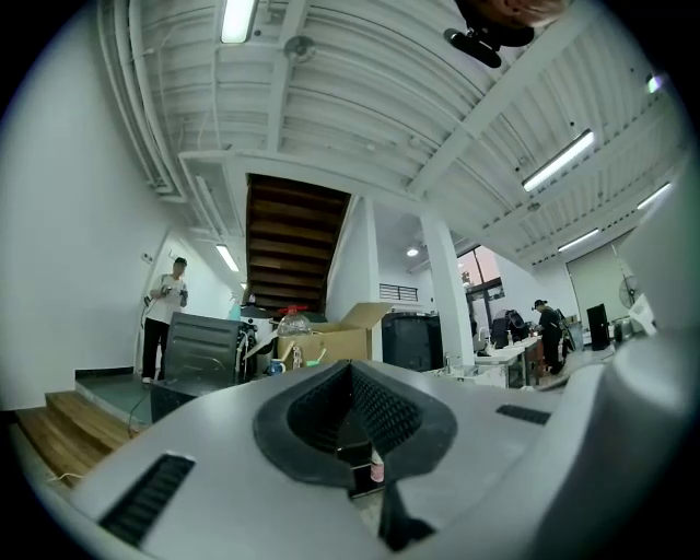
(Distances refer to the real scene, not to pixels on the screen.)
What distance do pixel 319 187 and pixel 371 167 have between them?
2.263 ft

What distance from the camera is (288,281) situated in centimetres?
258.1

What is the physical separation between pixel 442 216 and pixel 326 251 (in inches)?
68.27

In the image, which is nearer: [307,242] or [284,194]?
[284,194]

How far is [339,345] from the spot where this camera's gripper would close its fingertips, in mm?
926

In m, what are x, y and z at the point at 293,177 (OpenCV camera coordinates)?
(-0.590, -1.107, 1.567)

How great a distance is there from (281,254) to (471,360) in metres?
2.729

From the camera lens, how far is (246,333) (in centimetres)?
100.3

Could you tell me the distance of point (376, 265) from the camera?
1.580 metres

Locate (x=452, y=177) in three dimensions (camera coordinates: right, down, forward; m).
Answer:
(1.347, -1.338, 1.742)

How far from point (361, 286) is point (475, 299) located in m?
6.737

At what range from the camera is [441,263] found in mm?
1735

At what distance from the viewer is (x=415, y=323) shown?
1563mm

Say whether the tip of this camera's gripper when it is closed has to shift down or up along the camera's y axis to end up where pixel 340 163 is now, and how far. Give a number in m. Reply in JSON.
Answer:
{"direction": "up", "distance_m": 1.365}

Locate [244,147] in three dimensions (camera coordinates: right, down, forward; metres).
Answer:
(-1.139, -1.464, 1.339)

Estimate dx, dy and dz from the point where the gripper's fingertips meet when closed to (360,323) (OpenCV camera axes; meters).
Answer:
(0.080, 0.267, 1.098)

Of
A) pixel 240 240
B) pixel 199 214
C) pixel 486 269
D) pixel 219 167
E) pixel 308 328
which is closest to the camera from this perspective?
pixel 308 328

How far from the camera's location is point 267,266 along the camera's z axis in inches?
90.59

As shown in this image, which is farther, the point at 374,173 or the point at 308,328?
the point at 374,173

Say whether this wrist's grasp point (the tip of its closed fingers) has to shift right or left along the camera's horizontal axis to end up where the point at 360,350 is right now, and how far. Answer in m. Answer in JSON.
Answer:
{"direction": "right", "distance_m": 0.067}

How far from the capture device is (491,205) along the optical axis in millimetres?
2051

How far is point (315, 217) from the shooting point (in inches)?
81.91

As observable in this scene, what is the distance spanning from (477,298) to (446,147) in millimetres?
6603

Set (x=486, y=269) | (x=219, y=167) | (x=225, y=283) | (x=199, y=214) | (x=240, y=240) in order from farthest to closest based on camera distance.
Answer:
(x=486, y=269), (x=225, y=283), (x=240, y=240), (x=199, y=214), (x=219, y=167)

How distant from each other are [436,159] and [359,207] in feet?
3.604

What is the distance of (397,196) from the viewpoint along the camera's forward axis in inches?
71.60

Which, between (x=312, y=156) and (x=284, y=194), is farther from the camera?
(x=284, y=194)
